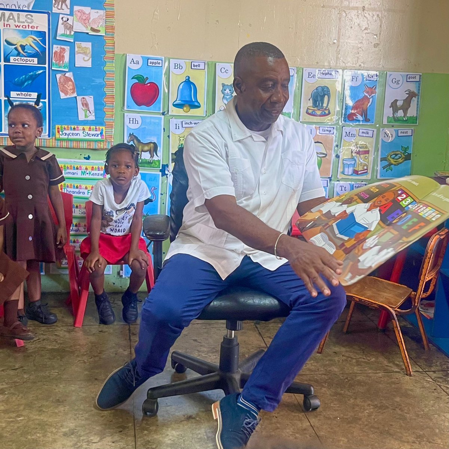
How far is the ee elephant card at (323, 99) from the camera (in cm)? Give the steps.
Endpoints: (320, 68), (320, 123)
Actual span ~ 33.9 cm
Span in pixels = 123 - 68 = 55 px
Focal length ~ 520 px
Distance = focal length * actual span / span in pixels = 520 * 33.9 / 55 = 320.5 cm
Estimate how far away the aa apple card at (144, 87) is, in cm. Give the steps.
Endpoints: (145, 55), (143, 111)
Actual span ~ 33.1 cm
Span in pixels = sqrt((145 - 143)**2 + (111 - 55)**2) = 56 px
Distance = focal length * actual span / span in pixels = 520 * 33.1 / 56 = 307.4 cm
